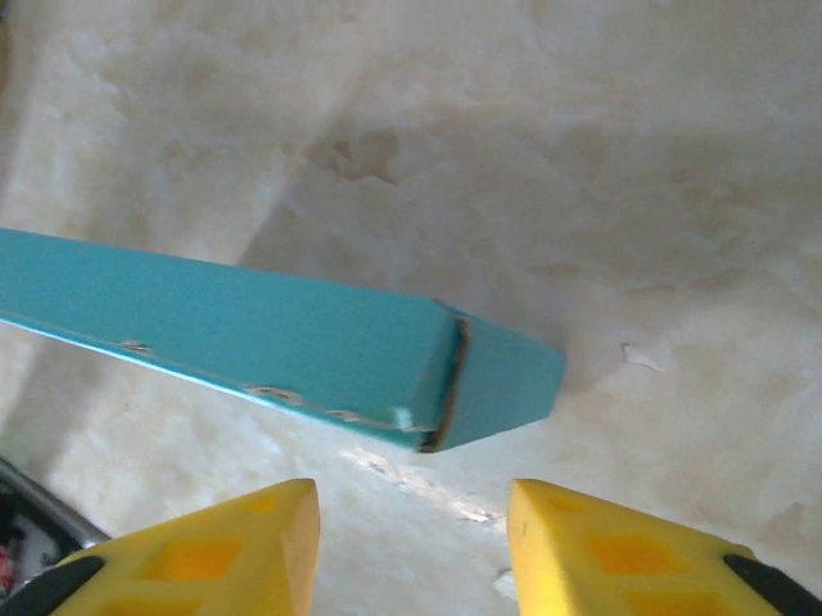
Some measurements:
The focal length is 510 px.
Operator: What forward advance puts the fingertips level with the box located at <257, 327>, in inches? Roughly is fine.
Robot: 1in
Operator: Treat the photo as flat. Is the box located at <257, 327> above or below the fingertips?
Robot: above
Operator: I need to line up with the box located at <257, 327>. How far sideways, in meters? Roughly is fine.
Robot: 0.03m left
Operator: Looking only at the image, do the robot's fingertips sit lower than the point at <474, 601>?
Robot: no
